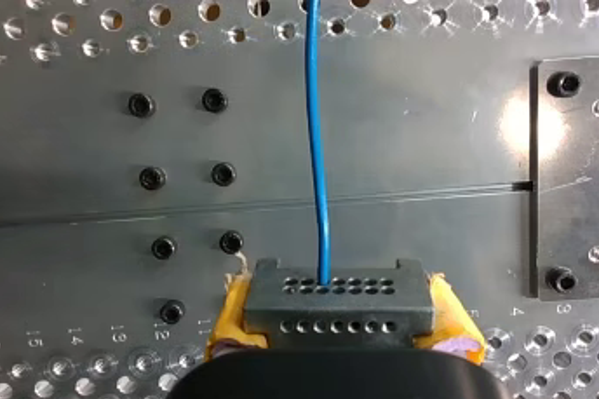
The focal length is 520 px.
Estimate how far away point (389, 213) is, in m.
0.226
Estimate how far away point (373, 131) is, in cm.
21.9
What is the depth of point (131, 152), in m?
0.223
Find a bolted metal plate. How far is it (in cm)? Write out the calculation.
Location: (598, 135)
Edge pixels: (598, 58), (598, 297)
Size in pixels = 297 - 58 = 239 px
Actual size ≈ 9.9 cm
Distance = focal length × actual size / size in pixels = 520 × 9.9 / 239 = 21.5 cm
